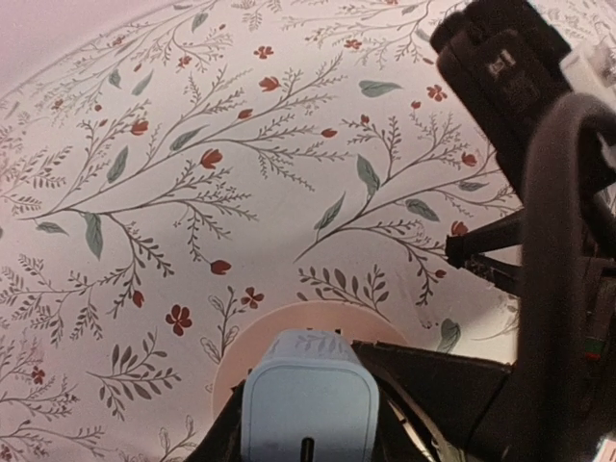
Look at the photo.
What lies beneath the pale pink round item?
A floral-patterned surface
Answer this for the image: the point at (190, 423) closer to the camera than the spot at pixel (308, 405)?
no
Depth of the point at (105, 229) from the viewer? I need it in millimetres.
197 millimetres
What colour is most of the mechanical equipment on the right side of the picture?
Black
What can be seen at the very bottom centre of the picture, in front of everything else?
It is a smooth, pale blue piece with a textured upper face and a narrow dark slot at its lower edge.
